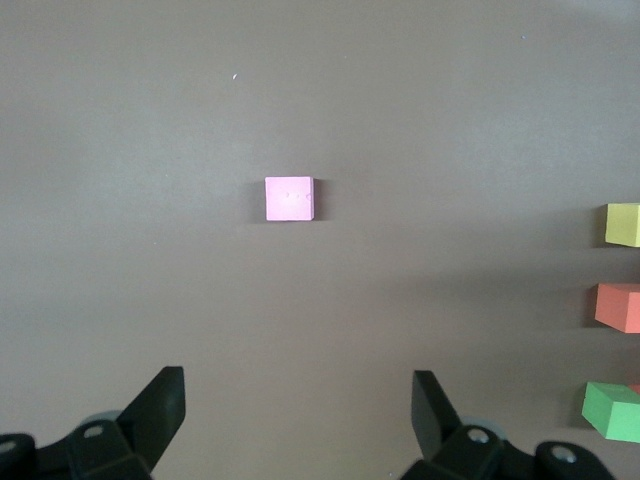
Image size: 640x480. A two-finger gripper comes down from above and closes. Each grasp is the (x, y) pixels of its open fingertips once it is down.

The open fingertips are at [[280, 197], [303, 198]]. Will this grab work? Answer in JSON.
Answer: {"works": false, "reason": "too_narrow"}

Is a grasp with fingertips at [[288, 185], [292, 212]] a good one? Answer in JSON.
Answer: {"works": false, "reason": "too_narrow"}

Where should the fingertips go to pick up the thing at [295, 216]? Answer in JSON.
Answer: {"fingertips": [[262, 198], [321, 198]]}

